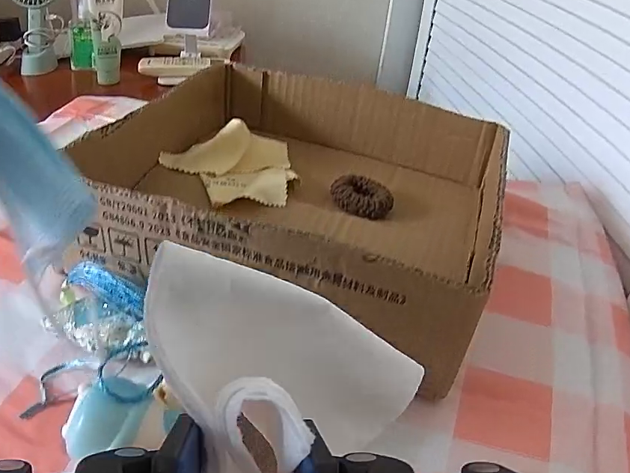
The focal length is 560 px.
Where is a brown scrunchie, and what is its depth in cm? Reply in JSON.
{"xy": [364, 197], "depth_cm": 38.1}
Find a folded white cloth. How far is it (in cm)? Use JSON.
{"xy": [266, 343], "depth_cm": 13.9}
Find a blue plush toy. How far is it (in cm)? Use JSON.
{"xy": [102, 414], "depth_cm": 21.6}
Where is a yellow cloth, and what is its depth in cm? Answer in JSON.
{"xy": [236, 163], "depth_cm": 41.9}
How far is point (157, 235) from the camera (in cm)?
28.5
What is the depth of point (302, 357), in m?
0.14
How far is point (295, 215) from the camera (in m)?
0.37
